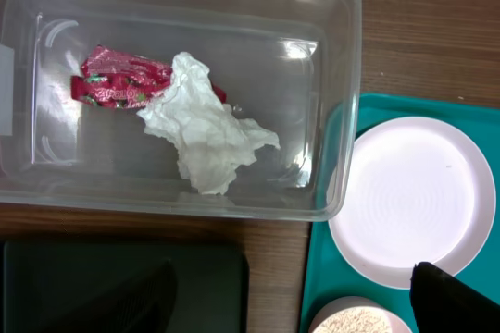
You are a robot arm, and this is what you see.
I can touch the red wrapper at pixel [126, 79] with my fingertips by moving 6.0 inches to the left, 1.0 inches up and 8.1 inches forward.
